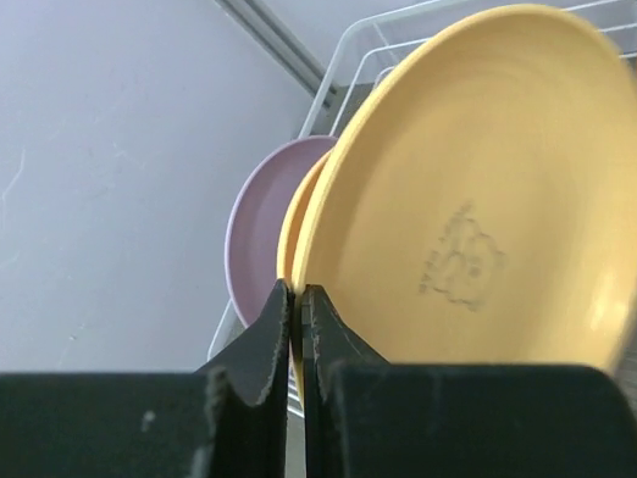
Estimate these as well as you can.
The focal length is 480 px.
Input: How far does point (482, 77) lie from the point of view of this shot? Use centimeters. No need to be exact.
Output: 18 centimeters
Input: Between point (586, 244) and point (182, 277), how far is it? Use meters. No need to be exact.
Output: 0.47 meters
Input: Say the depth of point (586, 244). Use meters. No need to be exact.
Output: 0.22 meters
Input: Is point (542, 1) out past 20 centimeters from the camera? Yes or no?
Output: yes
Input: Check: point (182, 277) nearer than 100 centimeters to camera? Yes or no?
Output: yes
